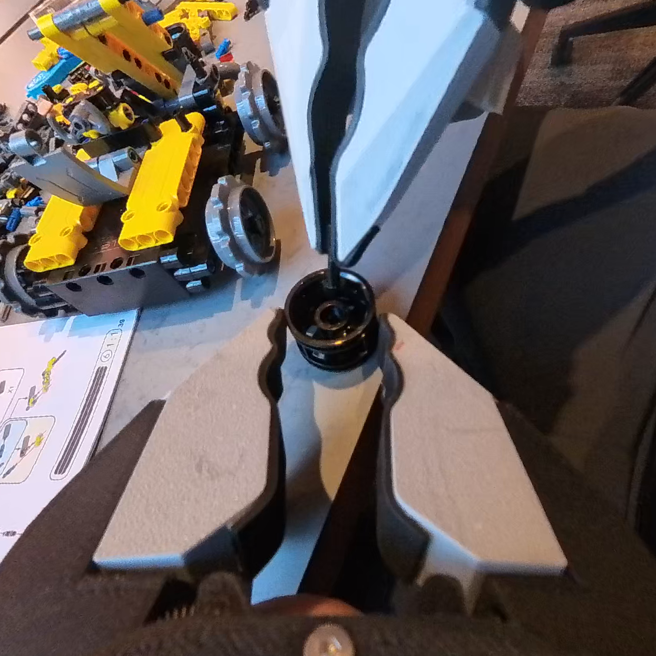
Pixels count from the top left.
- camera range to point (294, 85): 4.6 in.
- lens-to-point (101, 240) distance: 7.3 in.
- point (326, 26) distance to camera: 4.3 in.
- point (522, 159) range from camera: 11.3 in.
